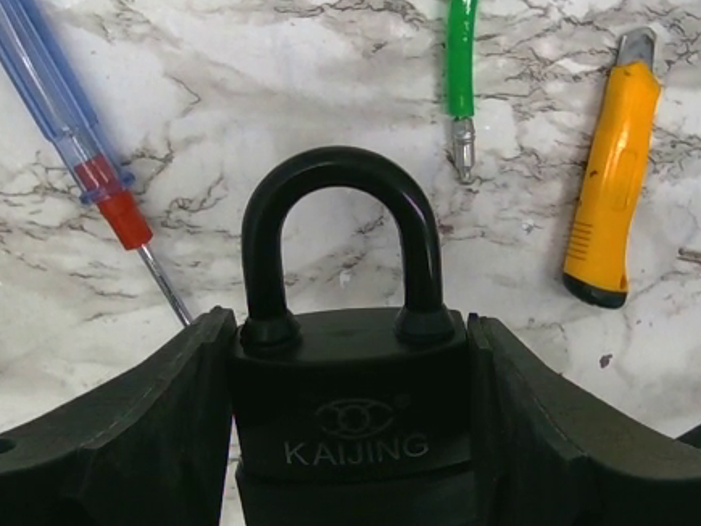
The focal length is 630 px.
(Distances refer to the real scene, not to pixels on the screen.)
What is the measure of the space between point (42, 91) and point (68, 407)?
0.194 metres

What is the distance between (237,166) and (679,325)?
0.278 meters

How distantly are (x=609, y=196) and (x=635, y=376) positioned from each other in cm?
13.1

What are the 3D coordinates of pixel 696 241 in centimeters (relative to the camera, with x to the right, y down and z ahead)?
(20.3, -1.3, 35.8)

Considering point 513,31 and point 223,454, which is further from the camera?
point 513,31

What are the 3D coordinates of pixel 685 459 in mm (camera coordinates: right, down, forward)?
(35, 21, 65)

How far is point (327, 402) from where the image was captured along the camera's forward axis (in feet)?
0.433

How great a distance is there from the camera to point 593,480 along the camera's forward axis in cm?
6.1

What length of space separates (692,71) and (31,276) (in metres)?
0.343

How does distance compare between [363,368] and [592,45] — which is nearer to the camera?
[363,368]

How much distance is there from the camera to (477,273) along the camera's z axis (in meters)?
0.334

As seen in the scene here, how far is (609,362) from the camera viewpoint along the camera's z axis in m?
0.372

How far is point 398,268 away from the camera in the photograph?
32.4 cm

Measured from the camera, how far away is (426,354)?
130mm

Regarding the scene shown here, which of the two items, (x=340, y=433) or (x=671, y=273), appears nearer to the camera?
(x=340, y=433)

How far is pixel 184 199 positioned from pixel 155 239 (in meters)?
0.023

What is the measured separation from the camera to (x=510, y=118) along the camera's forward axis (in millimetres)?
310

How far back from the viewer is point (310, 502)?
0.141 meters

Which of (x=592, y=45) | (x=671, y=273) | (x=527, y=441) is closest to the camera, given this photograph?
(x=527, y=441)

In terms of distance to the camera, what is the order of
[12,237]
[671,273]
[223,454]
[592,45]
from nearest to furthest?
[223,454] < [12,237] < [592,45] < [671,273]

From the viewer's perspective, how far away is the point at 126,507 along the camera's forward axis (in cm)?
8.0

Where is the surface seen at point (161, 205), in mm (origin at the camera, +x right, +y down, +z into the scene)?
(-85, -26, 289)

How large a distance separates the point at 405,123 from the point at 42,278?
180 millimetres
